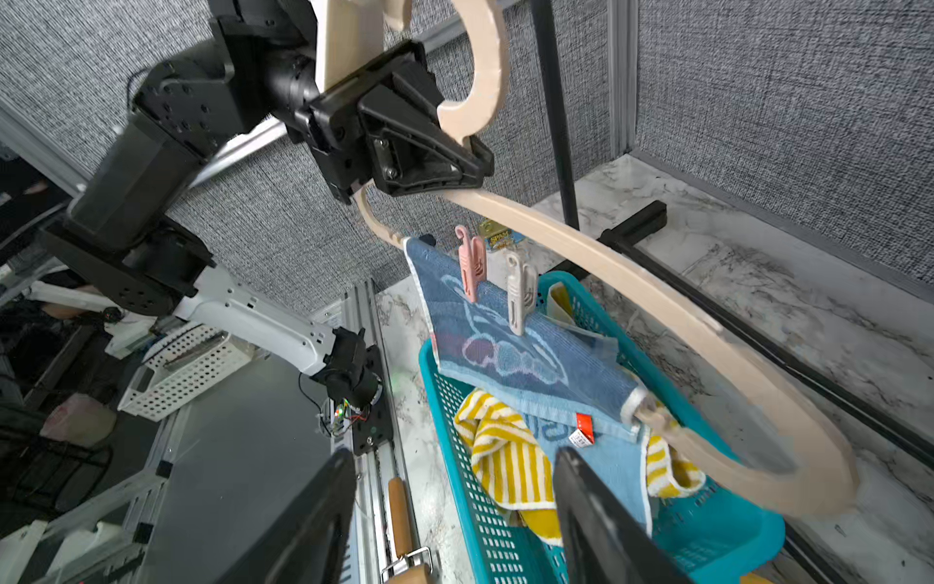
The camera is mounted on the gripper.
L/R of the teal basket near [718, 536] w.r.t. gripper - Right
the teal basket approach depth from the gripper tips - 0.117 m
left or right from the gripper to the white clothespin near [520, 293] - Right
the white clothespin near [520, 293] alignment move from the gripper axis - Right: 0.046 m, down: 0.023 m
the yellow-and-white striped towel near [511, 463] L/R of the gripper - Right
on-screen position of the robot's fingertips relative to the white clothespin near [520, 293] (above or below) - Below
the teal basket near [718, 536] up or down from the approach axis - Down
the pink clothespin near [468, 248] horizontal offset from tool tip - Right: 0.008 m
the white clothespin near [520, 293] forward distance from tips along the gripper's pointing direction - 0.147 m
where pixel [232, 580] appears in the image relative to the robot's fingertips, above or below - Below
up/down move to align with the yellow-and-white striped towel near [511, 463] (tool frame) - Down: 0.277 m
